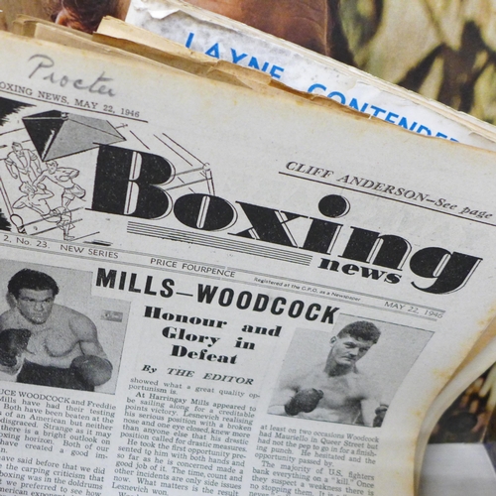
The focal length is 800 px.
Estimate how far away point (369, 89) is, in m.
0.366
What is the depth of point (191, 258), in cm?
36.8
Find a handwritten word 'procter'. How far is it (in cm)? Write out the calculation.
Position in the image: (67, 79)
Opposite edges: (29, 61), (115, 93)
Apparent size = sqrt((115 - 29)^2 + (93 - 61)^2) = 92 px
Physical size ≈ 3.7 cm
Depth = focal length * physical size / apparent size = 800 * 3.7 / 92 = 32.2 cm
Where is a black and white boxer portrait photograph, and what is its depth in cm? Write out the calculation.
Position in the image: (345, 372)
Opposite edges: (270, 404), (431, 334)
Apparent size = sqrt((431 - 270)^2 + (404 - 334)^2) = 176 px
Physical size ≈ 8.9 cm
Depth = focal length * physical size / apparent size = 800 * 8.9 / 176 = 40.5 cm
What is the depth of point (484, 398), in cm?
45.6
